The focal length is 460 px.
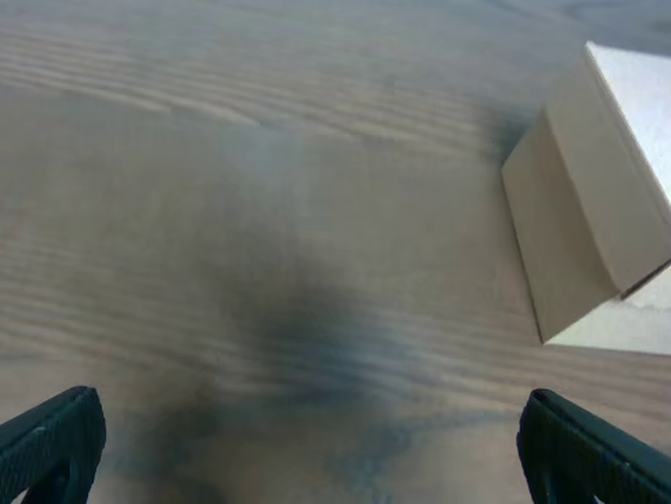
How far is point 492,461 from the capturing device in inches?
8.68

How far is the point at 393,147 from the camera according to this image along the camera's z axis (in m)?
0.327

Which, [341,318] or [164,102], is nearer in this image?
[341,318]

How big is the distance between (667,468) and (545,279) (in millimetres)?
212

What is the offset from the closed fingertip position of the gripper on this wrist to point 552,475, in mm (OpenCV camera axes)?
(47, 8, -8)

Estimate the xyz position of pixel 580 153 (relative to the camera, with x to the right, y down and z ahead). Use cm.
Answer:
(12.5, -5.0, 23.9)

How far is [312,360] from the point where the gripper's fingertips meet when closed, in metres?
0.138

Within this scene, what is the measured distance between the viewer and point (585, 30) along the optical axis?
47.3 cm

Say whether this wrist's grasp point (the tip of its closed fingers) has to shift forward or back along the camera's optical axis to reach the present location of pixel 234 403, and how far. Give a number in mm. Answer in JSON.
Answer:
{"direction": "forward", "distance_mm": 117}

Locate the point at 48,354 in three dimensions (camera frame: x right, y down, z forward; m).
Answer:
(-0.137, 0.049, 0.208)

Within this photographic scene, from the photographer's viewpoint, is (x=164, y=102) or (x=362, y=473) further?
(x=164, y=102)

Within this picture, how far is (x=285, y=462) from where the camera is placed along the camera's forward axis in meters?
0.203

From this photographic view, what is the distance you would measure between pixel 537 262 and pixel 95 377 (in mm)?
246

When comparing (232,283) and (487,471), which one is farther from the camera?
(232,283)

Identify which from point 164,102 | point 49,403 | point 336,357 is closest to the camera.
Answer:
point 49,403

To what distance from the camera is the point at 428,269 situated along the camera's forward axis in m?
0.275

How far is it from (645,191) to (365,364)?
14.7 cm

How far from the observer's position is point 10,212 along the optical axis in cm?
24.4

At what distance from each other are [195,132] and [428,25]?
0.255m

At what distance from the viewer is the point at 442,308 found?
26.2 cm

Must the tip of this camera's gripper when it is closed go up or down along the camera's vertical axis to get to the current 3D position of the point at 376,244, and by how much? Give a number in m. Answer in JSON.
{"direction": "up", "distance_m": 0.038}

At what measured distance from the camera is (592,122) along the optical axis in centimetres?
23.3

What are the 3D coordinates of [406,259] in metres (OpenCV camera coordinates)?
(0.042, 0.005, 0.276)

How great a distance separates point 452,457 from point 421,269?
0.103 meters

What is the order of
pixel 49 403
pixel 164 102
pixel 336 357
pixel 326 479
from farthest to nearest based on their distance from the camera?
pixel 164 102
pixel 336 357
pixel 326 479
pixel 49 403

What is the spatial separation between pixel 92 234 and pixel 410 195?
0.196m

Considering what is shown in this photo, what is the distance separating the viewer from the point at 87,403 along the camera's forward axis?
0.090 meters
